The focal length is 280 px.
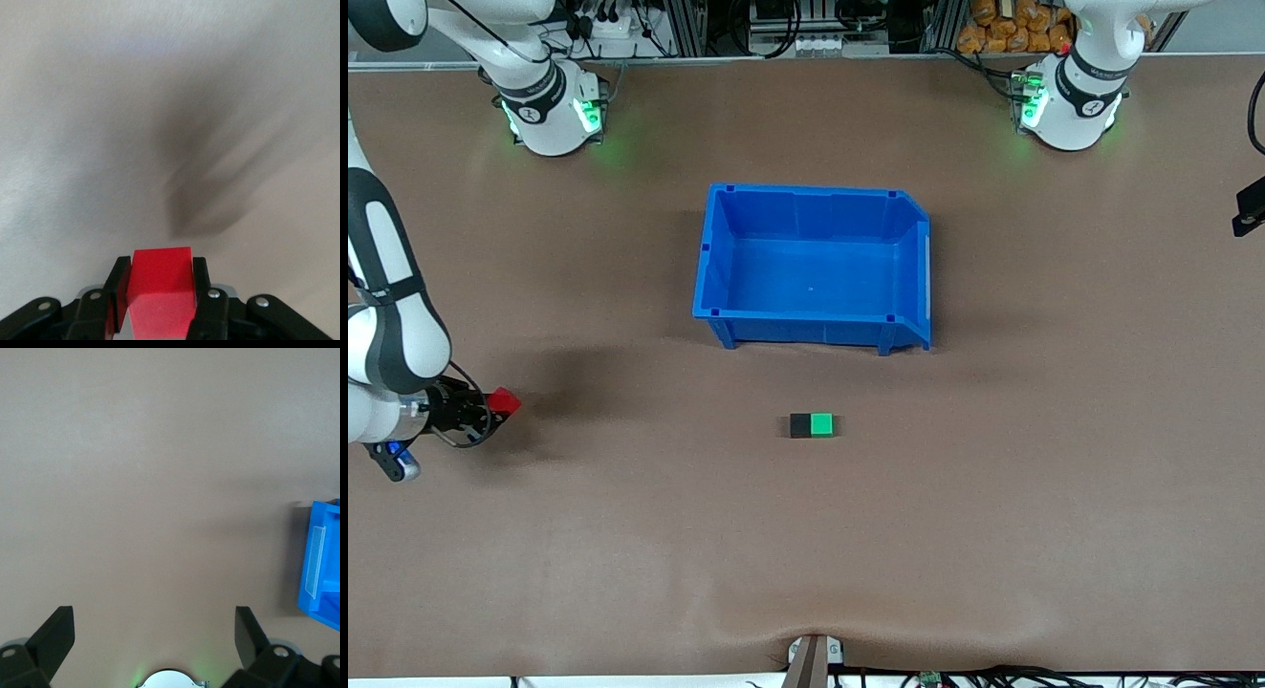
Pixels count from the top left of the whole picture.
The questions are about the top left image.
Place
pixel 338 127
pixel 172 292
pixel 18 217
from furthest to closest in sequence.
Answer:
pixel 18 217 > pixel 338 127 > pixel 172 292

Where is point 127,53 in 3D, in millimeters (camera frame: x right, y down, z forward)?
(-23, -64, 152)

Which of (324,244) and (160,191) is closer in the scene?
(160,191)

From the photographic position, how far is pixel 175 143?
175mm

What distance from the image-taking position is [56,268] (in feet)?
0.712

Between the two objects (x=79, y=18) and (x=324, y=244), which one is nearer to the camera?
(x=79, y=18)

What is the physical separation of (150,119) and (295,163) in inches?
3.97

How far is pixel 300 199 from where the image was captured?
19.3cm

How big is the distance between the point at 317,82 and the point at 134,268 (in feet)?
0.501

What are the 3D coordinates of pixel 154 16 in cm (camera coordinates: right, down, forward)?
(-0.8, -8.1, 14.4)

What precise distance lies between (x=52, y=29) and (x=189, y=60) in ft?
0.246

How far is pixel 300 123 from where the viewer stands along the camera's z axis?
170 millimetres

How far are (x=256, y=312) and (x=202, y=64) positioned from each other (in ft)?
0.414

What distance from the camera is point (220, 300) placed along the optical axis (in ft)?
0.363

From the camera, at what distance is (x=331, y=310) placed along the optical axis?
0.244 m

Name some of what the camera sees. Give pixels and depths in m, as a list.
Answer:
- red cube (160, 287): 0.142 m

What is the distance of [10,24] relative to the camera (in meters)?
0.145

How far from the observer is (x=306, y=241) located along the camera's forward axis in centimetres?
20.9
